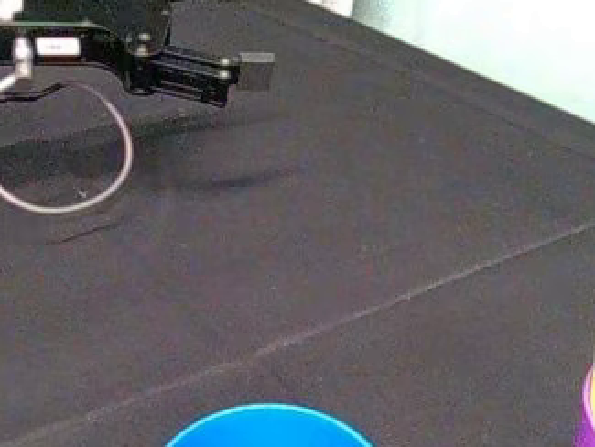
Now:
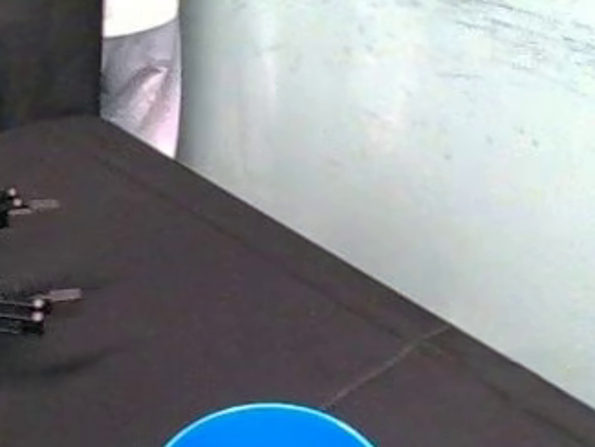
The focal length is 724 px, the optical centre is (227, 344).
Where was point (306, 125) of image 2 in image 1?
[499, 16]
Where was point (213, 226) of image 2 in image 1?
[404, 74]
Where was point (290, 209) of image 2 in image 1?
hidden
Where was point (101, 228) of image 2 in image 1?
[277, 69]
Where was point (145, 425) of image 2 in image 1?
[332, 238]
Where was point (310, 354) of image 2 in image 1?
[532, 189]
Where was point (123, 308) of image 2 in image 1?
[303, 135]
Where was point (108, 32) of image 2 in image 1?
out of view
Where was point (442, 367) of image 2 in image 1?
out of view
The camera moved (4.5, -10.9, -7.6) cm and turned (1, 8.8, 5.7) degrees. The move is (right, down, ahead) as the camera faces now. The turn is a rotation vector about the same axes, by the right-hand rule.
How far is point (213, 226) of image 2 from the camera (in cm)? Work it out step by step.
In image 1: (404, 74)
Lens distortion: small
Without the rotation = (404, 74) rotated by (-1, -8.8, -5.7) degrees = (263, 84)
Parallax in y = 84 - 226 = -142 px
Pixels from centre = 84 - 344 = -260 px
Depth = (focal length · move down - pixels from centre · move ahead) / parallax = (724 · (-10.9) - (-260) · (-7.6)) / (-142) = (-7891.6 - 1976) / (-142) = -9867.6 / (-142) = 69.5 cm
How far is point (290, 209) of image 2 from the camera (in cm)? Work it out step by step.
In image 1: hidden, so can't triangulate
Depth by eye ≈ 110.7 cm
